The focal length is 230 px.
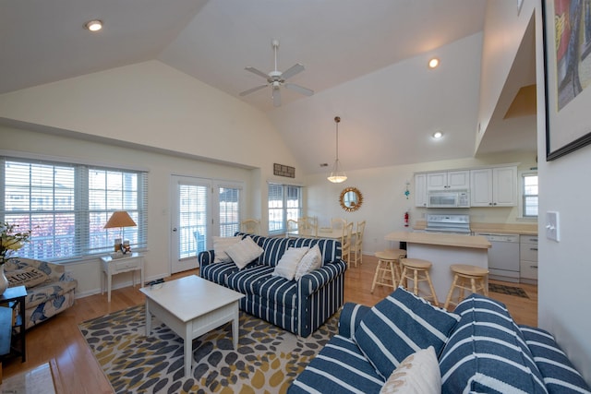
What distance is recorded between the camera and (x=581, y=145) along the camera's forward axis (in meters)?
0.72

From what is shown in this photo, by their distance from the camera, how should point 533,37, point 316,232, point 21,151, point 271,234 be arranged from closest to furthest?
point 533,37 < point 21,151 < point 316,232 < point 271,234

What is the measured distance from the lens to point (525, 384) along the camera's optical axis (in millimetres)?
608

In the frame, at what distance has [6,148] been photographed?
9.21ft

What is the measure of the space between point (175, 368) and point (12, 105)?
11.1 ft

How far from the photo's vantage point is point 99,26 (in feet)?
6.82

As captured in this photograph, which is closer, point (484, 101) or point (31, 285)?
point (31, 285)

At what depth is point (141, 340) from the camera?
227 centimetres

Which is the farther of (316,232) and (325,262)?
(316,232)

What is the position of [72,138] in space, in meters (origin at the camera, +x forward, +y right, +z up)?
(3.27, -3.21, 0.84)

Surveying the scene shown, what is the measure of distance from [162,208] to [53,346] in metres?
2.42

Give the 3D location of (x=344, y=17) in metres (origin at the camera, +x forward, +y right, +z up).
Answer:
(2.75, 0.60, 2.17)

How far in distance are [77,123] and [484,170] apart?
6.80 metres

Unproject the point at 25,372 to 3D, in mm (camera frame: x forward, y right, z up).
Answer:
(1830, -2177, -1414)

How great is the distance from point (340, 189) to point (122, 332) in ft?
18.3

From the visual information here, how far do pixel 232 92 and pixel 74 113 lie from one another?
8.26 feet

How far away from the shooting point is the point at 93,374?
186cm

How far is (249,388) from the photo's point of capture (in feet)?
5.60

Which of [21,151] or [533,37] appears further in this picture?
[21,151]

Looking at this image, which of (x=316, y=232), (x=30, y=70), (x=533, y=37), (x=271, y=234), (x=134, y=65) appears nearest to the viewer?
(x=533, y=37)

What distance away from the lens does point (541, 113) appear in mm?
1075

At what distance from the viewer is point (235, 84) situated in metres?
4.25

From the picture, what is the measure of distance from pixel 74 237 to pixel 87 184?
803mm
